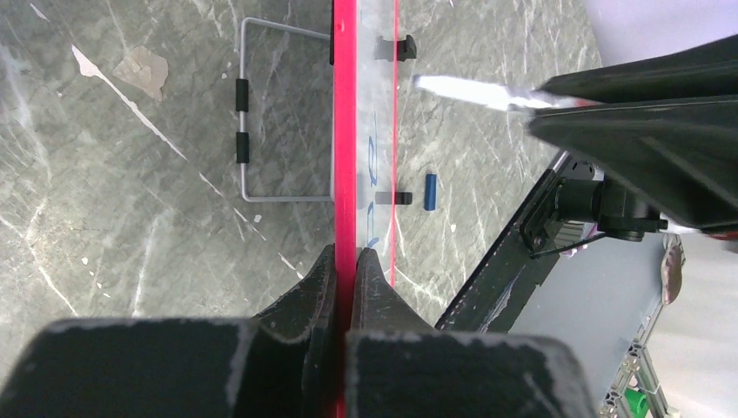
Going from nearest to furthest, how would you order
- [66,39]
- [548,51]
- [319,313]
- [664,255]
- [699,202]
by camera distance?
[319,313] < [699,202] < [66,39] < [548,51] < [664,255]

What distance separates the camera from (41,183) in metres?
0.25

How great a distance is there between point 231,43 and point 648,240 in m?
0.89

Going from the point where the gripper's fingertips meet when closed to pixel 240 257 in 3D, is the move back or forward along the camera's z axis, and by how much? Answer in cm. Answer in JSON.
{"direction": "forward", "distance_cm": 17.7}

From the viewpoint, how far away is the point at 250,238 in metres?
0.33

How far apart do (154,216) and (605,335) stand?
31.55 inches

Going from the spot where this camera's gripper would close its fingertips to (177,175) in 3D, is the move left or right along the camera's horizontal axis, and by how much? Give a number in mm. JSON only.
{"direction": "left", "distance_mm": 144}

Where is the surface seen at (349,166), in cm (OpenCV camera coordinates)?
(-0.5, -1.3, 11.1)

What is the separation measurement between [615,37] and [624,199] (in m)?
0.33

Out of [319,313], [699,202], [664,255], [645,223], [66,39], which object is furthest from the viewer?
[664,255]

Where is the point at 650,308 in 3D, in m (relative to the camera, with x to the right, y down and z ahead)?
(0.639, 0.220, 0.840)

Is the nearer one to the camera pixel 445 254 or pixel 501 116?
pixel 445 254

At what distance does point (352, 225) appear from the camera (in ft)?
0.37

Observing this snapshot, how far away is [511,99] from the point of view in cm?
14.3

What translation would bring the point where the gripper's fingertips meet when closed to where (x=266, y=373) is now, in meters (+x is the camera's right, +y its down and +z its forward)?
(-0.005, 0.000, -0.109)

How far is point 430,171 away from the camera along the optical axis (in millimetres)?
438

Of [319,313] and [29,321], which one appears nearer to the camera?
[319,313]

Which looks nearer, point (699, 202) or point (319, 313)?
point (319, 313)

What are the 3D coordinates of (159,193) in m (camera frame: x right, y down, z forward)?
(-0.160, -0.013, 0.287)

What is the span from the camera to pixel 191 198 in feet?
0.99

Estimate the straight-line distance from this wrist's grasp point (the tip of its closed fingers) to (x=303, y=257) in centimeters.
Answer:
21.9

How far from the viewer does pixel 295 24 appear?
0.33 m

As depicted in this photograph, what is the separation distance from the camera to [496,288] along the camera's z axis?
521 mm

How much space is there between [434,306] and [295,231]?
21.0 cm

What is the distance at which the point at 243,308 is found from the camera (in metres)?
0.33

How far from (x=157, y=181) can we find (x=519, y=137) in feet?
1.47

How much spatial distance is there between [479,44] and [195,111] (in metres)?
0.35
